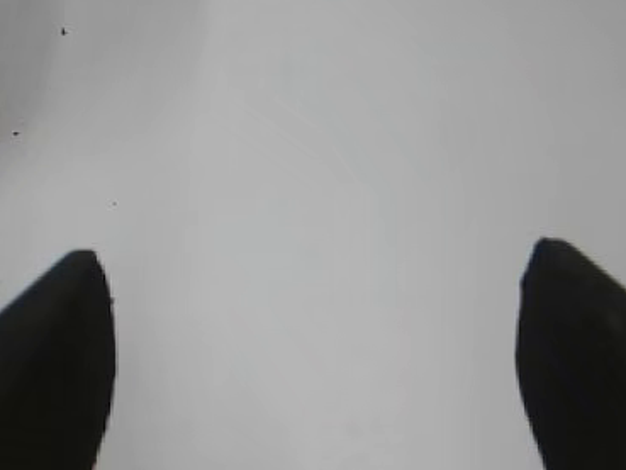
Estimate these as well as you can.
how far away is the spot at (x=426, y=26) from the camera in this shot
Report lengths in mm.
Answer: 434 mm
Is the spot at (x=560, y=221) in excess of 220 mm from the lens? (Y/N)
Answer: Y
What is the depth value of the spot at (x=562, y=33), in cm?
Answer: 42.5 cm
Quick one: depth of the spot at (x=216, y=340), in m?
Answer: 0.359 m
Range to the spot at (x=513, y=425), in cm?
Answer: 33.3 cm
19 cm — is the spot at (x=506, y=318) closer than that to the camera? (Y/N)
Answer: N
